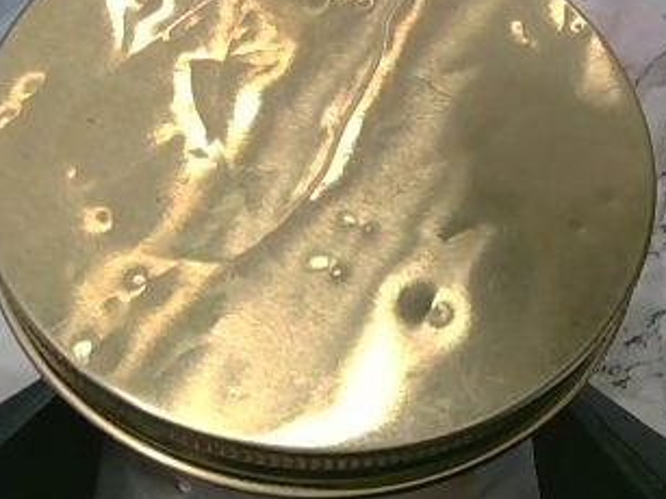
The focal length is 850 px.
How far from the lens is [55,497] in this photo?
0.398ft

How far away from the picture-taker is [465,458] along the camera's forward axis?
9.1cm

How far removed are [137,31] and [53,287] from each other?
0.04 m

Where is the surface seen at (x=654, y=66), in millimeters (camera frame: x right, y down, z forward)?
(77, -44, 204)

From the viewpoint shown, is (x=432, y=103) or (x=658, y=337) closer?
(x=432, y=103)

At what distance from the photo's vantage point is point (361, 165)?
10.0cm

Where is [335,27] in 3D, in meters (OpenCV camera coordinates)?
(0.000, -0.028, 0.110)

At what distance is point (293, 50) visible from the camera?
4.22 inches

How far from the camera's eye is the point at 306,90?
0.10m

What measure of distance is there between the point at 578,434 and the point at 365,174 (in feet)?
0.16

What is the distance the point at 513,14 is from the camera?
0.370 feet

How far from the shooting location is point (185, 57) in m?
0.11

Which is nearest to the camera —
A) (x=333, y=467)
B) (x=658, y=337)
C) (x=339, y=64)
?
(x=333, y=467)

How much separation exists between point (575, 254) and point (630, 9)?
0.14 metres

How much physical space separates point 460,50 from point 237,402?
2.12 inches

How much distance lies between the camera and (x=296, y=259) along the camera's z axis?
0.307 feet

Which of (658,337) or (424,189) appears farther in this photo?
(658,337)

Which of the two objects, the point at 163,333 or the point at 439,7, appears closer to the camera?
the point at 163,333

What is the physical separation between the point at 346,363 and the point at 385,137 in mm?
29

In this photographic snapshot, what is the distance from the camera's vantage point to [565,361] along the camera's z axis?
8.9 centimetres

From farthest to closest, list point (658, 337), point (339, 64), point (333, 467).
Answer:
point (658, 337) > point (339, 64) > point (333, 467)

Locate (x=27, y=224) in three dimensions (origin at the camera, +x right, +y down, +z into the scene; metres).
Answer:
(-0.033, -0.003, 0.093)

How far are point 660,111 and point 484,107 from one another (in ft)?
0.36
